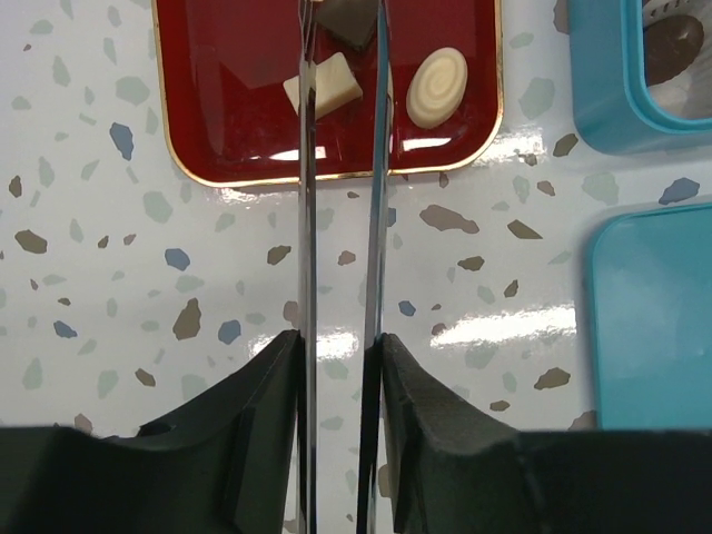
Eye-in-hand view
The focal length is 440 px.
the red tray @ (223, 134) to the dark chocolate @ (350, 20) dist = 8.9 centimetres
measured depth of the dark chocolate @ (350, 20) = 20.3 centimetres
dist pixel (662, 75) to the cream block @ (325, 87) = 15.5 centimetres
the red tray @ (223, 134) distance from viewpoint = 23.5 centimetres
3D dist pixel (349, 228) to pixel (157, 364) = 14.0 centimetres
pixel (674, 290) to pixel (167, 165) dist = 27.8 centimetres
